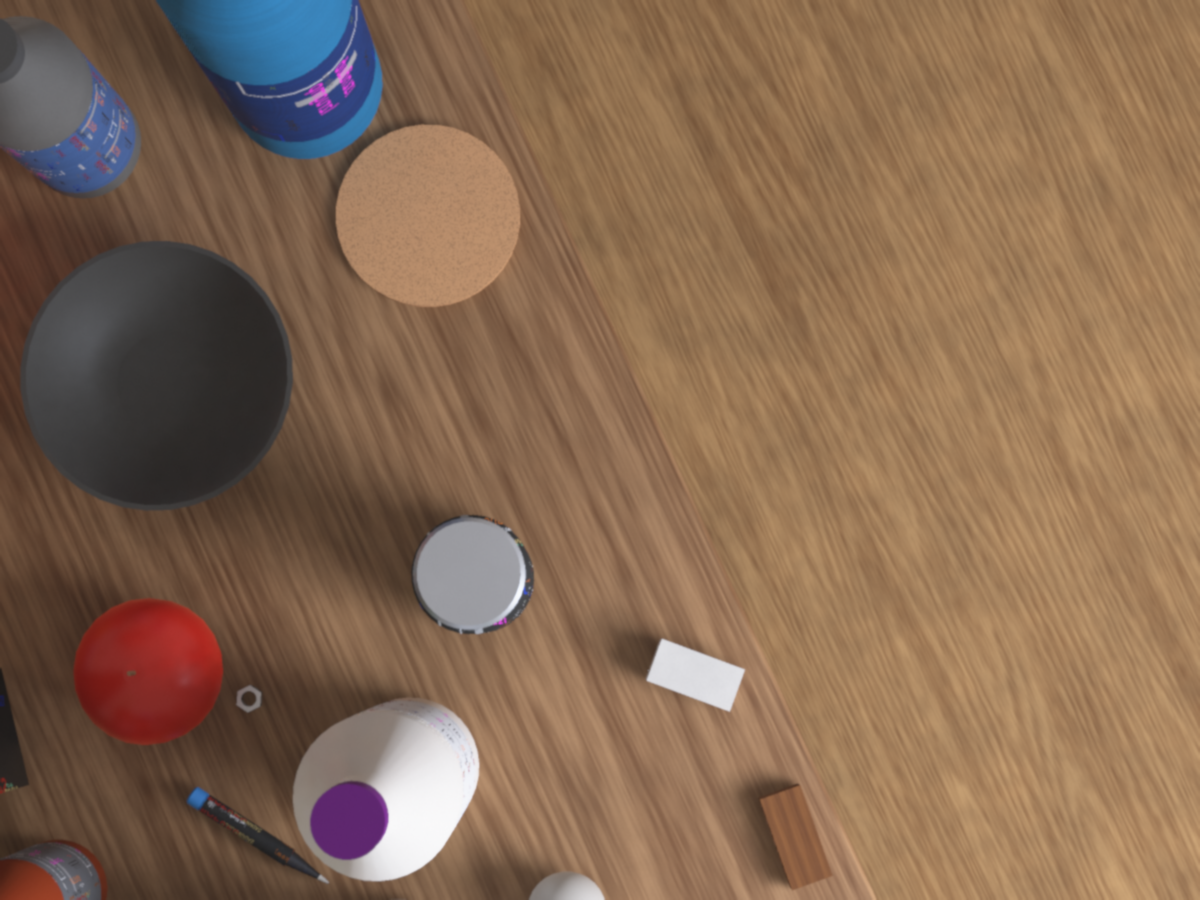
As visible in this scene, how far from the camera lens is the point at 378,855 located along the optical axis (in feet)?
2.852

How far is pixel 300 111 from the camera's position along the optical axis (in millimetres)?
1021

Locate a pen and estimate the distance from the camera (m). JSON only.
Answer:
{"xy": [250, 832], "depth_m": 1.077}

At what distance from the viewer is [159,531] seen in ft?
3.611

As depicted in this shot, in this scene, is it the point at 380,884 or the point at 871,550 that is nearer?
the point at 380,884

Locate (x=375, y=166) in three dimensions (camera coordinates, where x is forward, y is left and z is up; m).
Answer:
(1.116, 0.126, 0.160)

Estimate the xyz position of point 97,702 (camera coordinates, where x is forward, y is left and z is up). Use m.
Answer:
(1.028, 0.261, -0.131)

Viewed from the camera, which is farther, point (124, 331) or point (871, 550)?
point (871, 550)

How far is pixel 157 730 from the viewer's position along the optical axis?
1.034m

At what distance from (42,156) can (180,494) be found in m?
0.192

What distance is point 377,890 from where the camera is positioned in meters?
1.085

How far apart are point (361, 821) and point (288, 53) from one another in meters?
0.364

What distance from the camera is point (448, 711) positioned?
1080mm

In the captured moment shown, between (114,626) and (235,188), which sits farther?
(235,188)

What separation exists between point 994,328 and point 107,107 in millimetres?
1011

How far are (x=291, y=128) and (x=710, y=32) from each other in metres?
0.873

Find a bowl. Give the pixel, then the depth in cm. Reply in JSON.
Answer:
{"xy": [156, 375], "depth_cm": 110.4}

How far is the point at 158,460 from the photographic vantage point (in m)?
1.096

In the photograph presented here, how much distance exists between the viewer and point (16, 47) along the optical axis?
36.67 inches
